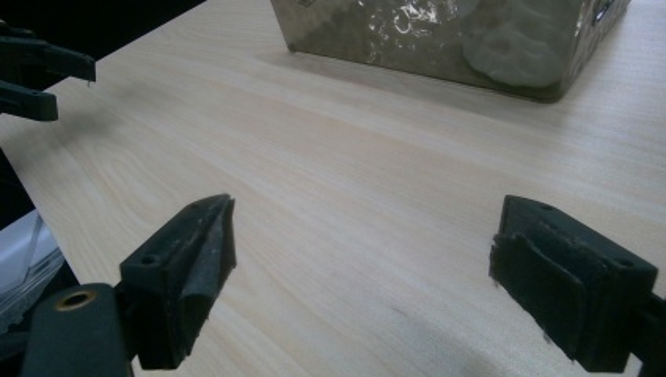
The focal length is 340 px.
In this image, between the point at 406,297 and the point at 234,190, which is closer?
the point at 406,297

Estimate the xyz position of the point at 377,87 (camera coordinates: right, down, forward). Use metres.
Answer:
(0.036, -0.080, 0.271)

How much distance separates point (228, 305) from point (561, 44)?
8.78 inches

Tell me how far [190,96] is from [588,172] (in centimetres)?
33.0

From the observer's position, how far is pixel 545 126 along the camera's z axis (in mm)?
199

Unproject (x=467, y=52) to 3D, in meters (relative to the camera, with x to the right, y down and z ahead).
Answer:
(0.087, -0.088, 0.220)

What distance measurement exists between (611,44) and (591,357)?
0.26 meters

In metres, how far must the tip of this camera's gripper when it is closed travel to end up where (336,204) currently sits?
0.09

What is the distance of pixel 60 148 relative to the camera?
33.2 centimetres

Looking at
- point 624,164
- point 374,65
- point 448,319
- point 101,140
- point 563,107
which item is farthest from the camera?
point 101,140

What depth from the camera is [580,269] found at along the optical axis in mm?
69

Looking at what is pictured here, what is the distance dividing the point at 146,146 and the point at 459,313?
0.28 meters

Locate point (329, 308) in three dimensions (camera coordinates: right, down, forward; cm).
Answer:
(-0.2, 5.5, 15.7)

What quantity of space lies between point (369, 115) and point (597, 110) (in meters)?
0.14

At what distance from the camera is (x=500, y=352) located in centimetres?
12.8

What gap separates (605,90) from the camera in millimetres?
207

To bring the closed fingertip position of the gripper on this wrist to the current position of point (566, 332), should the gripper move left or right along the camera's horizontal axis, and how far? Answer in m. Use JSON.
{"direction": "right", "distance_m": 0.041}

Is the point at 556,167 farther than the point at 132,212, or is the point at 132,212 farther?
the point at 132,212

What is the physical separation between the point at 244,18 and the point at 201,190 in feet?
1.10

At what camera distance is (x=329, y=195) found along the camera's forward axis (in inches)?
8.04

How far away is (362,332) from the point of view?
0.479 feet

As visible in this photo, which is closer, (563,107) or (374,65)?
(563,107)

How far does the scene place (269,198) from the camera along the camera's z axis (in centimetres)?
21.5

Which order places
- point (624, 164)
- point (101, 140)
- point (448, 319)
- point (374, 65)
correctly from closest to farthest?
point (448, 319) < point (624, 164) < point (374, 65) < point (101, 140)

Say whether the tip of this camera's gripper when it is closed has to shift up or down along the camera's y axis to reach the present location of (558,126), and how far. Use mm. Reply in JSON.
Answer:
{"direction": "up", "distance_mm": 42}

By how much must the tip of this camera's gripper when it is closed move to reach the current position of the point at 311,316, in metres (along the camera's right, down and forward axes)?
(-0.018, 0.052, 0.044)

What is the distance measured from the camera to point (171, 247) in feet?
0.23
